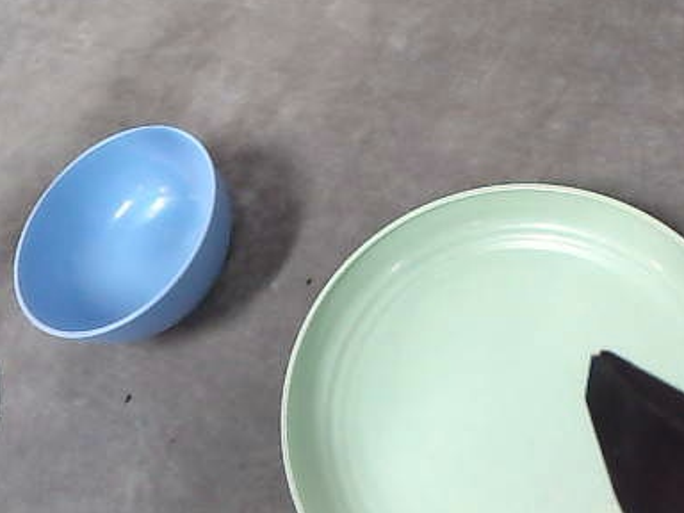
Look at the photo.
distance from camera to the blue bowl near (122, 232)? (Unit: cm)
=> I'd say 50.2 cm.
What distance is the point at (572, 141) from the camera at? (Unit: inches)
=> Maybe 16.4 in.
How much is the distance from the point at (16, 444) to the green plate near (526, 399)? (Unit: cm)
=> I'd say 29.5 cm.
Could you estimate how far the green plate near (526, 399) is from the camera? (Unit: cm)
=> Somewhere near 36.3 cm.
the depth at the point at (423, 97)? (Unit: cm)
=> The camera is 47.0 cm from the point at (423, 97).
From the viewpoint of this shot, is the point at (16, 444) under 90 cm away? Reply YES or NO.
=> YES.
